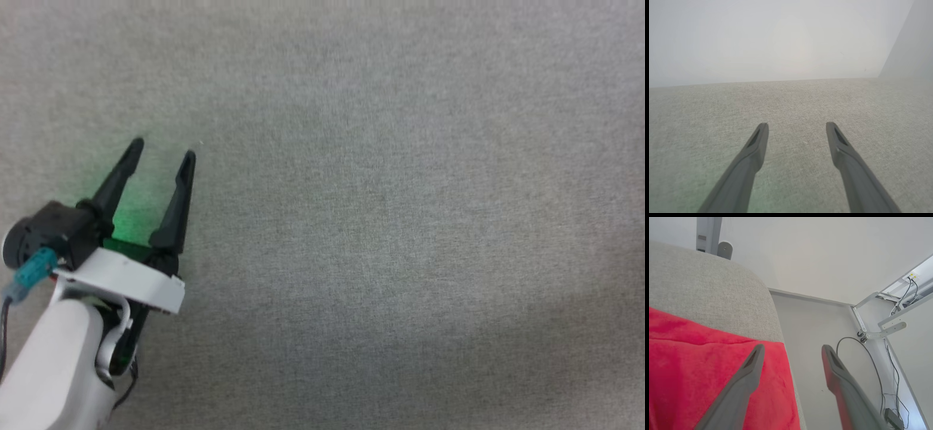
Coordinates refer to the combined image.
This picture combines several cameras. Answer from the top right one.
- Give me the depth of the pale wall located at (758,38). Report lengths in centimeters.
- I'd estimate 37.4 centimetres.
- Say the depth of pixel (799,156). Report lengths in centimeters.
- Depth: 14.0 centimetres.
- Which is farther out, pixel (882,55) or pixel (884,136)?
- pixel (882,55)
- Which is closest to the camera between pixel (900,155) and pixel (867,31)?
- pixel (900,155)
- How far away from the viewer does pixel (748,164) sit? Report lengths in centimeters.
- The camera is 7.4 centimetres from pixel (748,164).
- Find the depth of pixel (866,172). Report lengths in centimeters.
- 6.2 centimetres.
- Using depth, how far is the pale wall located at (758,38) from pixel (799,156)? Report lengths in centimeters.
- Close to 33.4 centimetres.
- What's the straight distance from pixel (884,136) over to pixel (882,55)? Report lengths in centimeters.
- Estimated: 54.7 centimetres.
